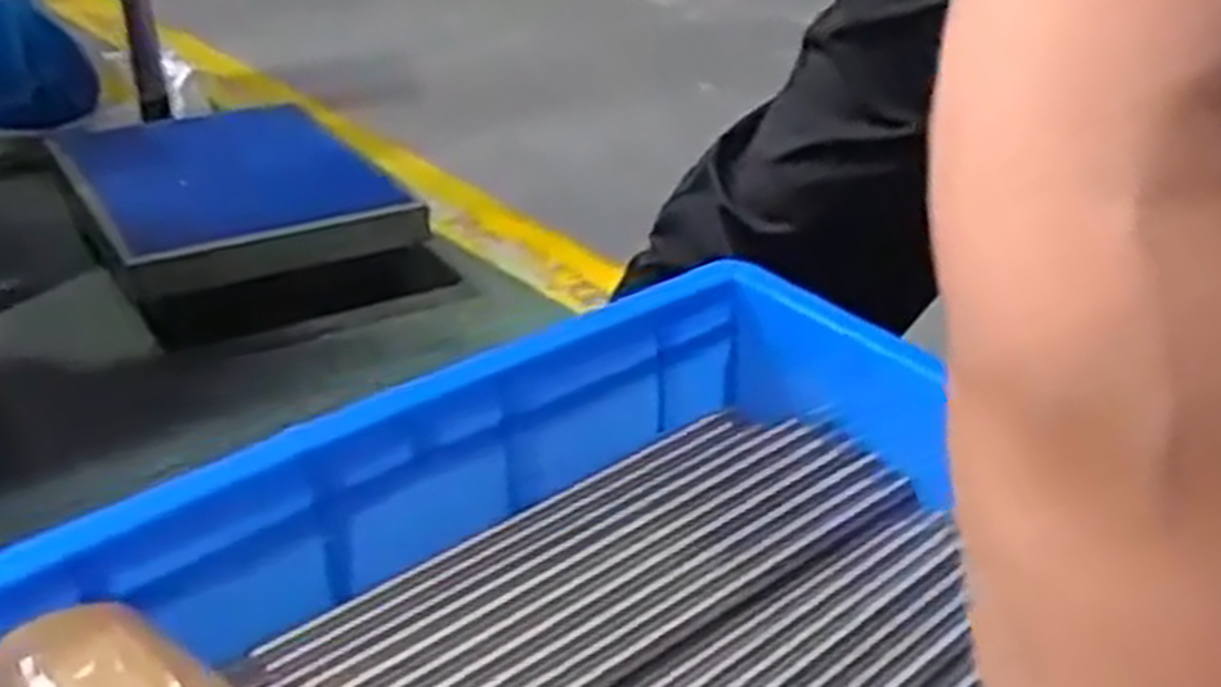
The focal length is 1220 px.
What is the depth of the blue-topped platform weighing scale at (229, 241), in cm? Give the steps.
Edges: (102, 264), (414, 196)
Real size: about 34.5 cm
Size in the image = sqrt((414 - 102)^2 + (264 - 196)^2) = 319 px
Distance from the camera = focal length * real size / size in the image = 1220 * 34.5 / 319 = 131.9 cm
